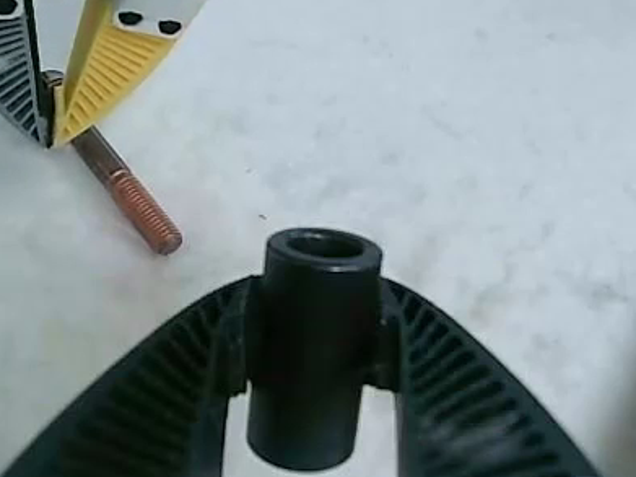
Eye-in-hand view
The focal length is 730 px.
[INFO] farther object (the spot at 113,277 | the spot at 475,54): spot at 475,54
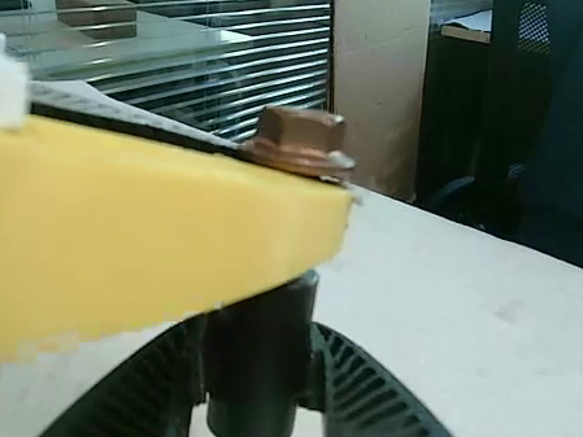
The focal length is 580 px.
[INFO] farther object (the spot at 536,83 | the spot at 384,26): spot at 384,26
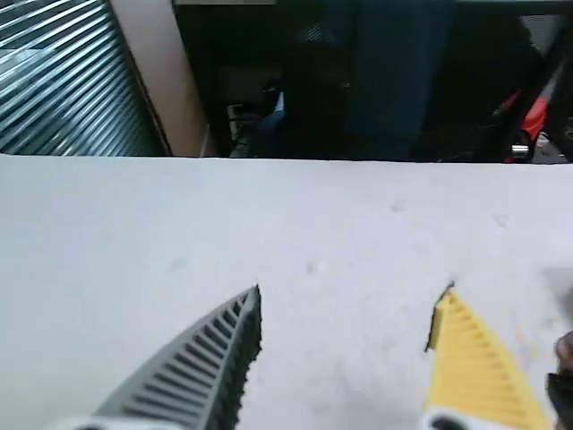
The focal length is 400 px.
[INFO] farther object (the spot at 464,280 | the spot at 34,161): spot at 34,161
